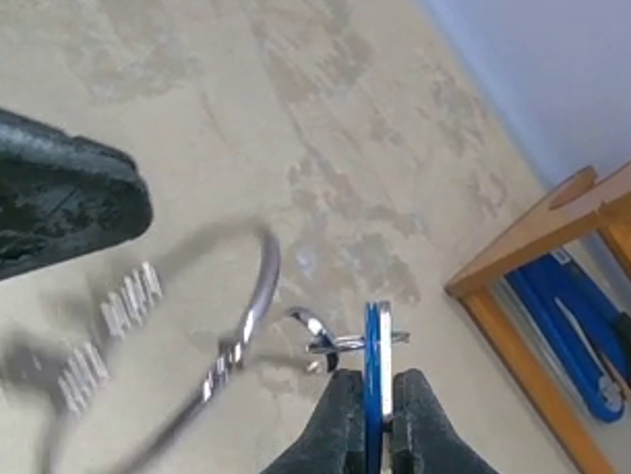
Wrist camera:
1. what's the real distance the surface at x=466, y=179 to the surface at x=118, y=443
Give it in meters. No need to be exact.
Approximately 0.33 meters.
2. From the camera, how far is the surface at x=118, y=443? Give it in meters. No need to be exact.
It's roughly 0.43 meters from the lens.
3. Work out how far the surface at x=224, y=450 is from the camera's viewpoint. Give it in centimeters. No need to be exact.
About 46 centimeters from the camera.
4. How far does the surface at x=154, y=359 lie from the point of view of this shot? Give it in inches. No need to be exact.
About 18 inches.
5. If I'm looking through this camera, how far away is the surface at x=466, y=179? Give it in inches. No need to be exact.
About 25 inches.
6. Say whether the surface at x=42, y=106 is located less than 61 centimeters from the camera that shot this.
yes
